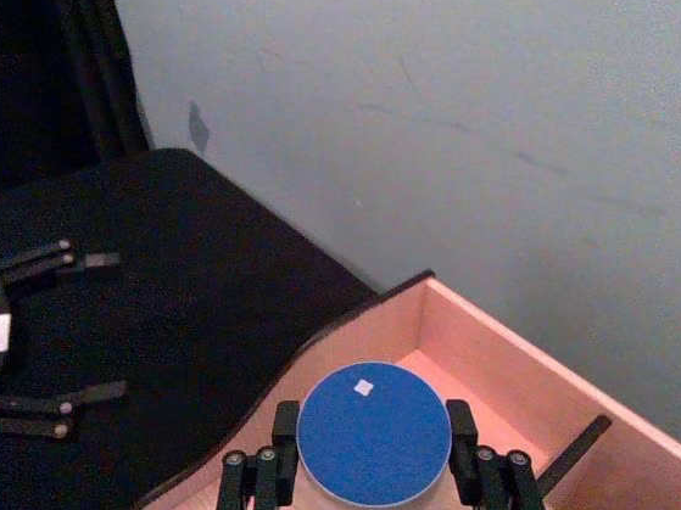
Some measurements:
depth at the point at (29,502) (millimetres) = 302
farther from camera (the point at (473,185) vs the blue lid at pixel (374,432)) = point at (473,185)
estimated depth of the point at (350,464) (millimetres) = 135
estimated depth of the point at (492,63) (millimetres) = 280
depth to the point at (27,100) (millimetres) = 737
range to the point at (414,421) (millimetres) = 142
